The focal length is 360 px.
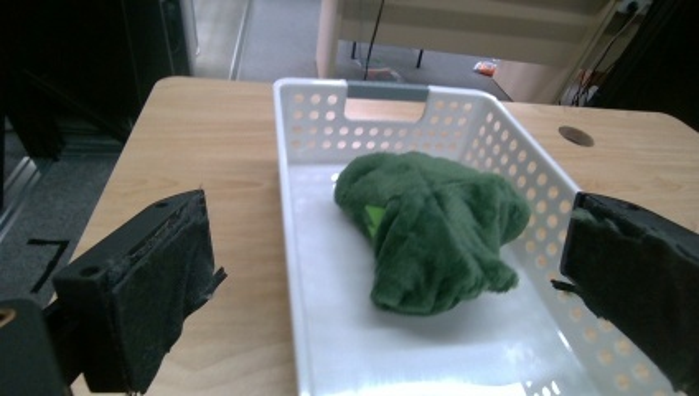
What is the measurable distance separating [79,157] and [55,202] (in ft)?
0.704

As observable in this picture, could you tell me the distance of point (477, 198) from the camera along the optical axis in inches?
9.86

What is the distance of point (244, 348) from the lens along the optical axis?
0.220 metres

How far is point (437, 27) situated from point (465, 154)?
1295 millimetres

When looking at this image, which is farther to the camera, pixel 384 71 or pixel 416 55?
pixel 416 55

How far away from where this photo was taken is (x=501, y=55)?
1586 mm

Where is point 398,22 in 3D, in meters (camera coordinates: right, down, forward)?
(0.195, -0.710, 1.440)

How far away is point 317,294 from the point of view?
0.254 m

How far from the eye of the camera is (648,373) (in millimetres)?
205

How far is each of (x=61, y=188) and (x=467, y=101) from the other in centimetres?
126.3

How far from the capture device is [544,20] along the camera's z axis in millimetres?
1479

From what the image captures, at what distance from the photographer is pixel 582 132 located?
1.659 feet

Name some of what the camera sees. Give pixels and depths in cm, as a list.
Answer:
- basket [289,248]: 17.9 cm
- cloth [429,230]: 22.8 cm

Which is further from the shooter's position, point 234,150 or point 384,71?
point 384,71

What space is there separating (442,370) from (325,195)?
170mm

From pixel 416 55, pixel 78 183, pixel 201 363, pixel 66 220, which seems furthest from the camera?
pixel 416 55

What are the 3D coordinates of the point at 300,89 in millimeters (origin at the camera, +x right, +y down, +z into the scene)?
(-42, -93, 306)

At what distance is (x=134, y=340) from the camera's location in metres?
0.061
